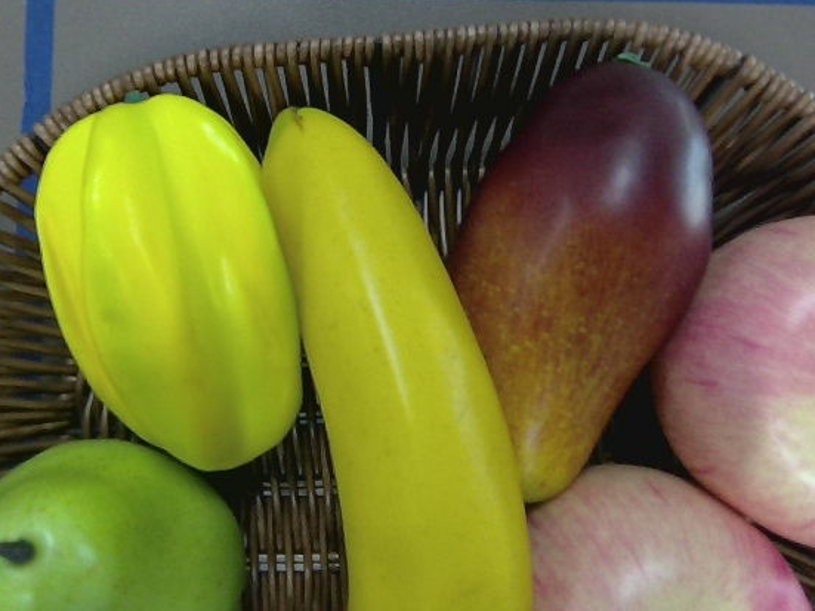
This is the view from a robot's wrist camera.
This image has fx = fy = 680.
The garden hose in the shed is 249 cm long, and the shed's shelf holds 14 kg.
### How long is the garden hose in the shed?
The garden hose in the shed is 249 cm long.

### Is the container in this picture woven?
Yes, it's woven.

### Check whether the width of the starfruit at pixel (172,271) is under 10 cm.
Yes.

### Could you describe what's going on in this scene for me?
A brown wicker basket holds an assortment of shiny, possibly artificial produce. There is a ridged yellow piece, a long curved yellow one, a dark purple one fading to golden yellow, a round green one and two pinkish ones. The basket rests on a grayish surface with blue strips near the edges.

